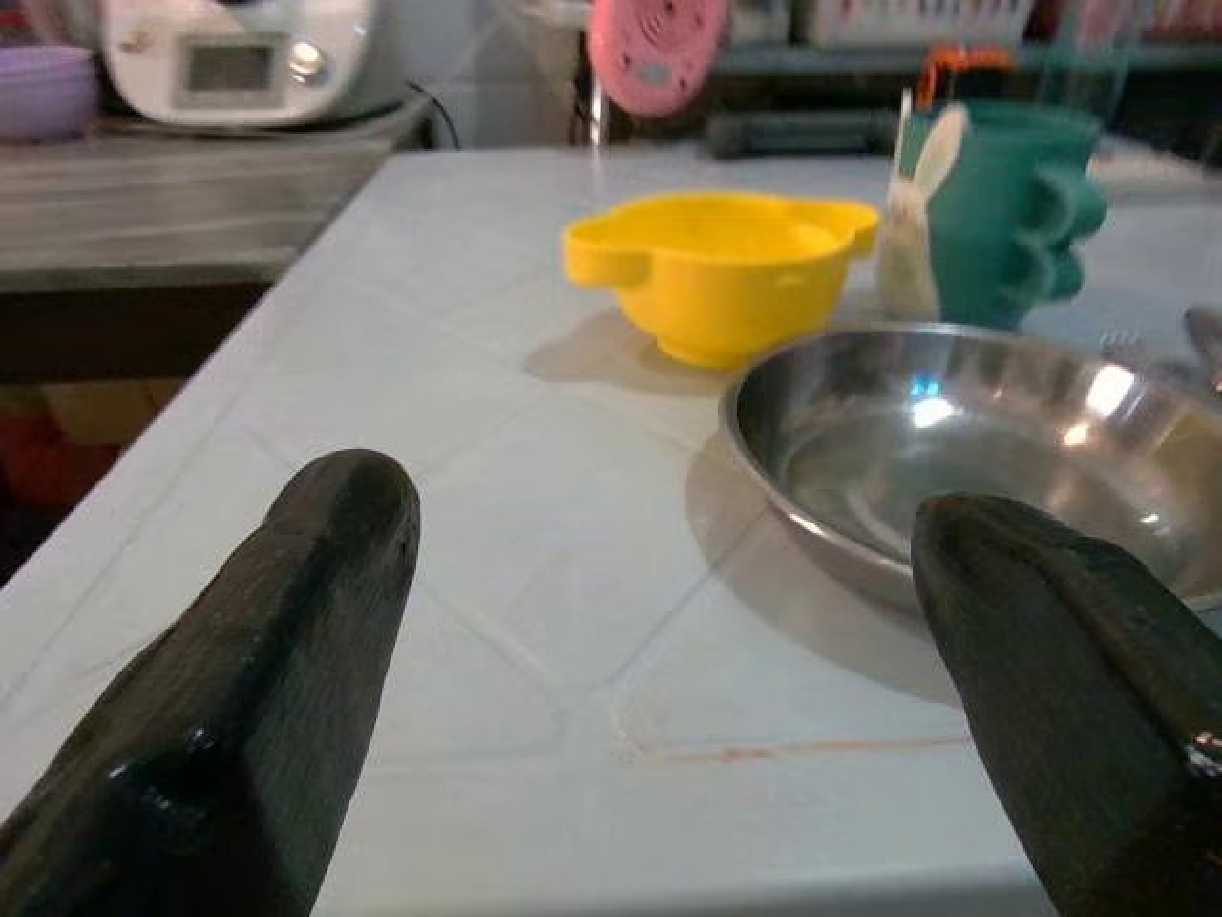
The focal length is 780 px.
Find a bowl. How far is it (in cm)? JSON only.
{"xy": [728, 276], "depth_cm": 29.0}
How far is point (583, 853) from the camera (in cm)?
16.0
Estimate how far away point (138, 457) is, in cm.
29.5
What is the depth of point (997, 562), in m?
0.083
